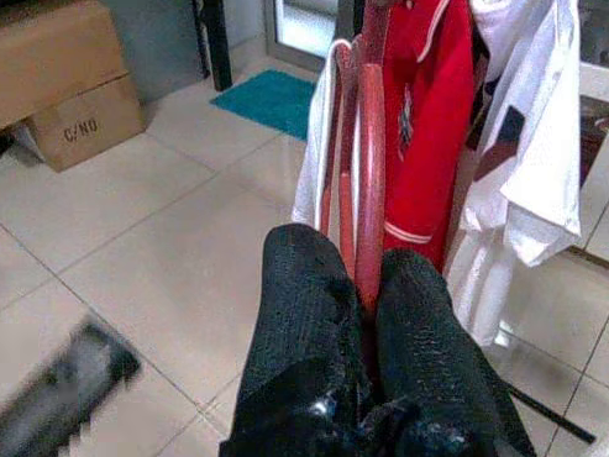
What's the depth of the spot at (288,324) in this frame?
0.067 metres.
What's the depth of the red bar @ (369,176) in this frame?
0.088 metres.
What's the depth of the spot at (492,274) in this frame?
0.578 metres.
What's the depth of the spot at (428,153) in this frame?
0.504 metres.
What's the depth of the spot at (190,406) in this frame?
0.969 metres.
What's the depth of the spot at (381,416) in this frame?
0.062 metres.
